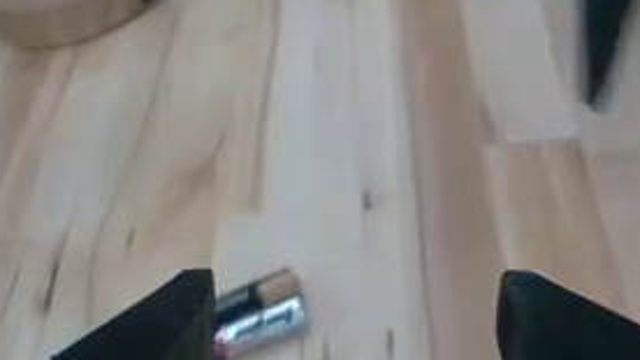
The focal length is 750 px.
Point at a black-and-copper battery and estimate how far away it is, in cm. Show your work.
Position in the image: (263, 310)
Opposite edges: (244, 287), (266, 345)
Size in pixels = √((266 − 244)² + (345 − 287)²) = 62 px
Actual size ≈ 2.6 cm
Distance from the camera = focal length × actual size ÷ size in pixels = 750 × 2.6 ÷ 62 = 31.5 cm
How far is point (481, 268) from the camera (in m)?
0.321
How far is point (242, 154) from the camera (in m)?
0.396
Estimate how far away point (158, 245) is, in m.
0.366
